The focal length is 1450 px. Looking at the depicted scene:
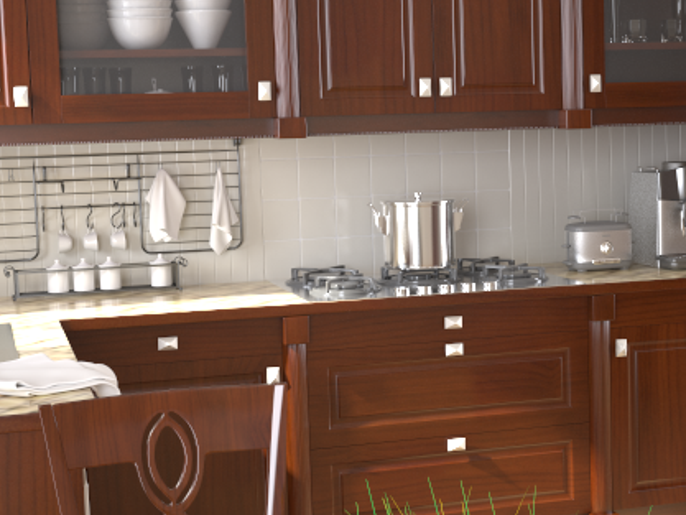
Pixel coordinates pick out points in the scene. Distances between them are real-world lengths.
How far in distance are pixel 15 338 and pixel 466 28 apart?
60.8 inches

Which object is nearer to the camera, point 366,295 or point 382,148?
point 366,295

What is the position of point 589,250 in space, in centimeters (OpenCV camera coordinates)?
(75, -2, 440)

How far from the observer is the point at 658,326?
4223 mm

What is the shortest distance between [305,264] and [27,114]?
1.06 meters

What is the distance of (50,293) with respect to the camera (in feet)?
13.9

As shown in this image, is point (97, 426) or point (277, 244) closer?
point (97, 426)

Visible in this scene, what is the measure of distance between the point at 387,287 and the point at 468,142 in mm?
686

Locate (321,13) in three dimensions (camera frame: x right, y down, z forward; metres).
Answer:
(-0.06, -0.67, 4.03)

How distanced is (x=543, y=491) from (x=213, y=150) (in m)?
1.41

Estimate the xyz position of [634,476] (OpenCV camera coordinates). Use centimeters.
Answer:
(86, 65, 425)

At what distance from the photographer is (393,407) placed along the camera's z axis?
4042 millimetres

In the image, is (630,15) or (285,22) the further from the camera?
(630,15)

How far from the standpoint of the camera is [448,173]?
4.63 meters

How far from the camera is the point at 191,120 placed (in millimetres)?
3974

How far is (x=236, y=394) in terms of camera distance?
2.04m

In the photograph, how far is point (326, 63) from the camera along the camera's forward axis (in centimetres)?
404

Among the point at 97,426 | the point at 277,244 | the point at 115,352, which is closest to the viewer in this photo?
the point at 97,426

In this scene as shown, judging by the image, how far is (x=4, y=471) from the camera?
101 inches

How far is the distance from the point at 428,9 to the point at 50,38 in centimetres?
104

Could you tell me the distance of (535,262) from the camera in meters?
4.73

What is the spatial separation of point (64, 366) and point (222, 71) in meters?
1.31

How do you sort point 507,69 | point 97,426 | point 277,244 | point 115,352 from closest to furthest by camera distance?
point 97,426, point 115,352, point 507,69, point 277,244
